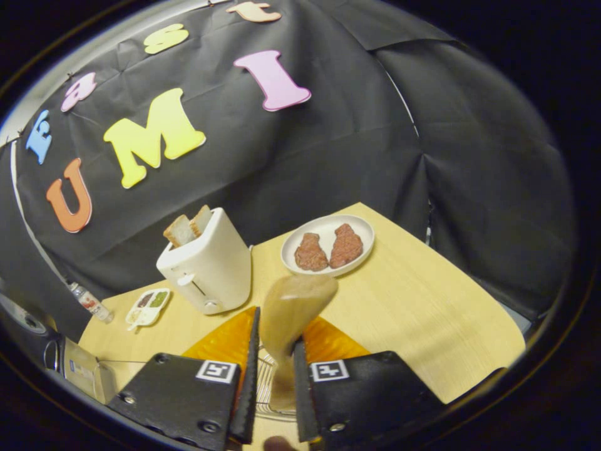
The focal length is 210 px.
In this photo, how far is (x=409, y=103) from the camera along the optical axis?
1.823 ft

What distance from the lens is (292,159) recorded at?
591mm

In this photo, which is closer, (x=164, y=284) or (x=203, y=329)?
(x=203, y=329)

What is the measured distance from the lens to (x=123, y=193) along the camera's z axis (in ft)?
1.60

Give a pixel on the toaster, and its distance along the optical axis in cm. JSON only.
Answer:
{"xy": [208, 263], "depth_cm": 28.9}

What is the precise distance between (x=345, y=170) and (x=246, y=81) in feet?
1.55

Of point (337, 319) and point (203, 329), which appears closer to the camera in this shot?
point (337, 319)

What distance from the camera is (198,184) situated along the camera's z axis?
0.55m

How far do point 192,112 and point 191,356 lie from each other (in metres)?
0.70

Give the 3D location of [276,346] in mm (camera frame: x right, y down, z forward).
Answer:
(-11, 76, 92)

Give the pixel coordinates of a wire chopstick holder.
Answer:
(265, 391)

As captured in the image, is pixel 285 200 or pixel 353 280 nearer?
pixel 353 280

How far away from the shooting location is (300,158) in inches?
23.43

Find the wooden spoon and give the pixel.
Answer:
(292,310)

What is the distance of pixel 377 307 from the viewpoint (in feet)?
0.82

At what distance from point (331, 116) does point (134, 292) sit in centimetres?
97.9

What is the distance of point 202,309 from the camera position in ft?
1.05

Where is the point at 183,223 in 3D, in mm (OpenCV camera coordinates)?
(-255, -5, 386)

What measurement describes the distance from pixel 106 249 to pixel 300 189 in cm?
80.1

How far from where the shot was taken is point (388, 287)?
0.903 ft
